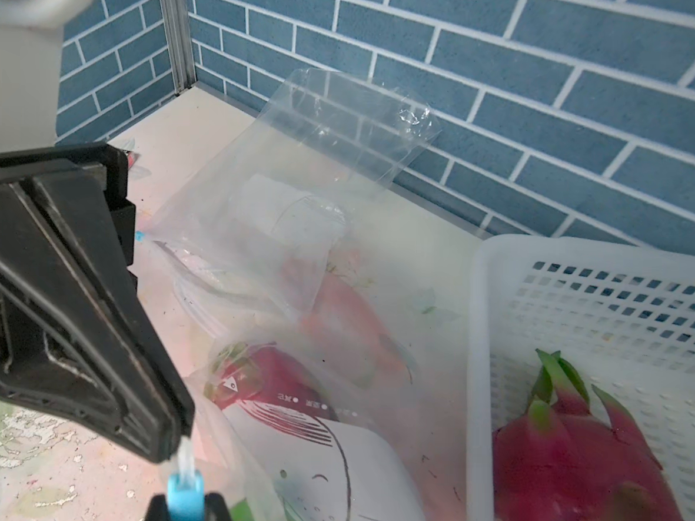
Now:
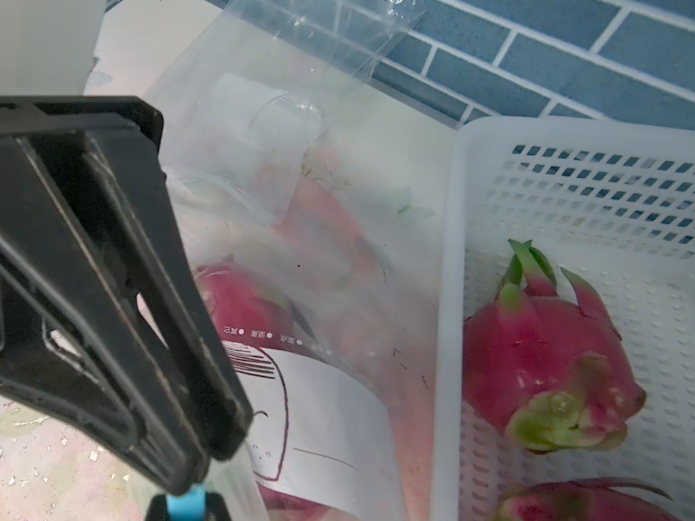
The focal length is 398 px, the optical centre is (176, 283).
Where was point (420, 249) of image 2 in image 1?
[446, 352]
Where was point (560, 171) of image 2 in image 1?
[583, 288]
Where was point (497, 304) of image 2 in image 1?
[526, 420]
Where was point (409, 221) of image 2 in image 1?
[434, 322]
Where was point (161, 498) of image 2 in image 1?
on the gripper
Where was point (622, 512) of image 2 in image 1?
out of view
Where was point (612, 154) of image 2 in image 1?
[634, 276]
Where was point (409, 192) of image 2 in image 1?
[433, 294]
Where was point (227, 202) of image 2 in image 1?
[254, 293]
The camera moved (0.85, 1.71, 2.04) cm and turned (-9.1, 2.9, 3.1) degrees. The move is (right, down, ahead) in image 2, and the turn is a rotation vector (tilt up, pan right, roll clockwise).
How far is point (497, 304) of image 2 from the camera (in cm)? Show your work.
Same point in image 1: (526, 420)
Lens distortion: small, but non-square pixels can throw off triangulation
Depth: about 28.0 cm
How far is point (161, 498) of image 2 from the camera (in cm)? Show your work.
Same point in image 1: it moves with the camera, so can't triangulate
Depth: about 9.1 cm
